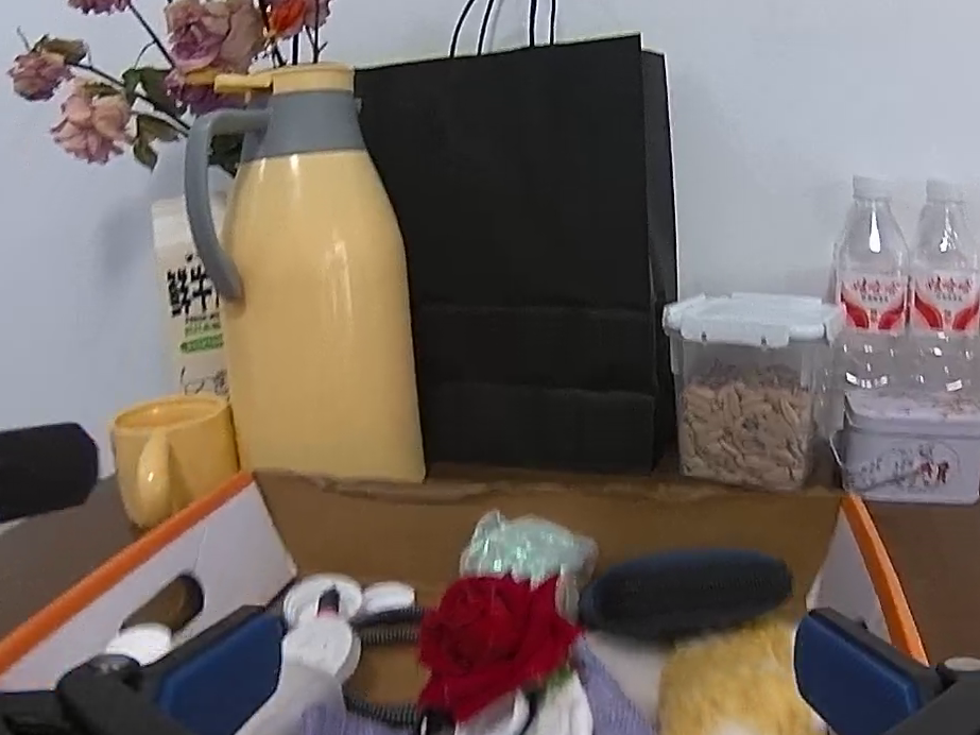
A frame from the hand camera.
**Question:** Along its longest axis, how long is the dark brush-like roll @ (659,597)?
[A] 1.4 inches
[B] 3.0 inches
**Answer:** [B] 3.0 inches

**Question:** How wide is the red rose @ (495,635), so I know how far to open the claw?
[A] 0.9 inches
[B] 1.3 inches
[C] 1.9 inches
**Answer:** [C] 1.9 inches

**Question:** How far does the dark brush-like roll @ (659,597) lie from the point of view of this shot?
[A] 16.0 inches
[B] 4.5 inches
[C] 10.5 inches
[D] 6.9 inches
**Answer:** [C] 10.5 inches

